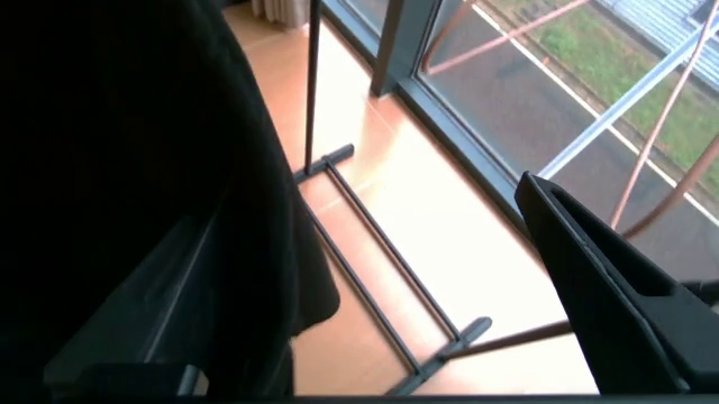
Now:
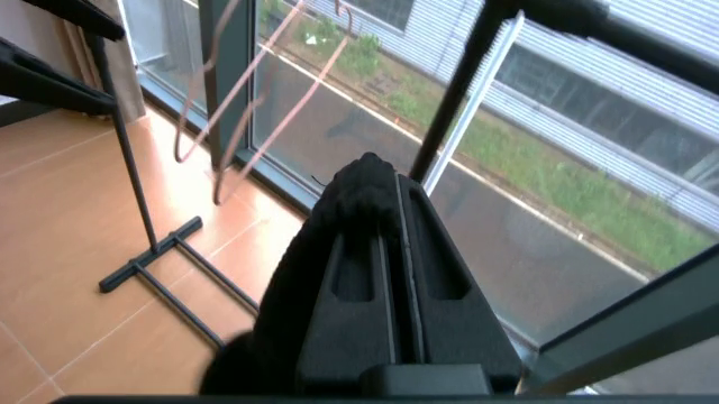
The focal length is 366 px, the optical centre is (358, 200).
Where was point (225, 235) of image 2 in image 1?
[373, 170]
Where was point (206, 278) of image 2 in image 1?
[350, 211]
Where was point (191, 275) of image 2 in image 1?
[337, 204]
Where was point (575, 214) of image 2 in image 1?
out of view
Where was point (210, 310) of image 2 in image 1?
[350, 244]
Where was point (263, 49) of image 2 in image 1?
out of view
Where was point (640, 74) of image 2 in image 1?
out of view
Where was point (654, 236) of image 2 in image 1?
out of view
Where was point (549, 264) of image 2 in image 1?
out of view
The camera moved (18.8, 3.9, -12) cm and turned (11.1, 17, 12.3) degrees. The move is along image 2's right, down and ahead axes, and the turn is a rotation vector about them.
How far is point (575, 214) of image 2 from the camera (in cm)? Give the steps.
In image 1: out of view, so can't triangulate
Depth by eye ≈ 95.9 cm
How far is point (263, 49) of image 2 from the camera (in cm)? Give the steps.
In image 1: out of view, so can't triangulate
Depth by eye ≈ 130.9 cm
